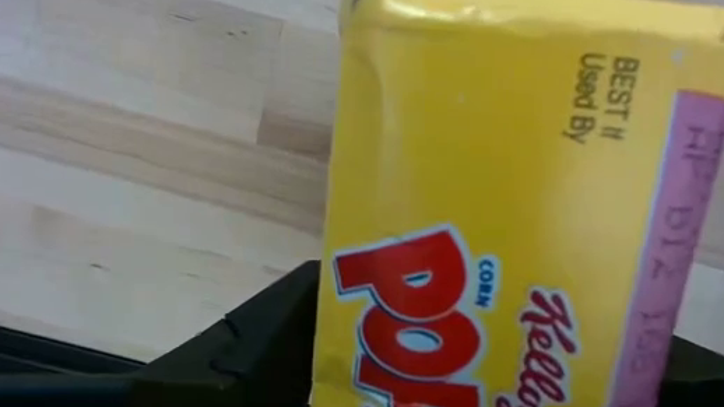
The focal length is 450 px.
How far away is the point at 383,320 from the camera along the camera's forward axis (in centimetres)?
5.5

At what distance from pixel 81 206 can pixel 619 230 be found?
7.35 inches

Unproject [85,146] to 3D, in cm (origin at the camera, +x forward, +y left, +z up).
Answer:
(17.1, 10.2, 2.1)

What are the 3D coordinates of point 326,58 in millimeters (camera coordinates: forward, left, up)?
(160, 12, 51)

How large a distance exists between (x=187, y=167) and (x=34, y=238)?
6.9 centimetres

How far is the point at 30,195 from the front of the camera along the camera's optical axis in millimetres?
177

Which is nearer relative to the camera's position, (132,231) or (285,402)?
(285,402)

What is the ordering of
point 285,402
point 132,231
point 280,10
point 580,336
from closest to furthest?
point 580,336 → point 285,402 → point 280,10 → point 132,231

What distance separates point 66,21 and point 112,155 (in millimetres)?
49

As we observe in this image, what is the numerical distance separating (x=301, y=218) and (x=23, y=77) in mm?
112

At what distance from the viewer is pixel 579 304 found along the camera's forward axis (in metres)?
0.049

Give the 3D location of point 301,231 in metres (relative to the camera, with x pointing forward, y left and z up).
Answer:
(0.174, 0.023, -0.011)

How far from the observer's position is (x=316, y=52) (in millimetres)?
160

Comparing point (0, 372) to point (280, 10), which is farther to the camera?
point (0, 372)

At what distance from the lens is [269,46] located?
0.527 feet

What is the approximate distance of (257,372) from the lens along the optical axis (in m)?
0.062

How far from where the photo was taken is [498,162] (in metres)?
0.049

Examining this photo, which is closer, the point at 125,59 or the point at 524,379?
the point at 524,379

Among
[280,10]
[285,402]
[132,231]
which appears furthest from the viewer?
[132,231]

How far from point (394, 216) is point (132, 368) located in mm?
183

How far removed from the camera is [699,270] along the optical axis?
17.0cm

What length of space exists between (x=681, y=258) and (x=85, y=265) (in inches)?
7.77

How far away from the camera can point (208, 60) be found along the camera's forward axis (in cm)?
16.3
